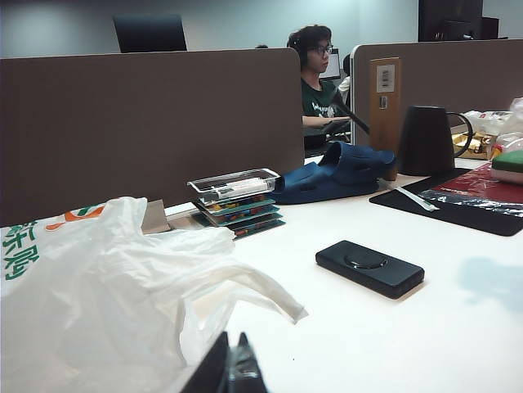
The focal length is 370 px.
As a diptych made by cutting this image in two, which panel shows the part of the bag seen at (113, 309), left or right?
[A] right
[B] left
B

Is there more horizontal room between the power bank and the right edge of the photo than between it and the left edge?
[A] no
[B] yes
A

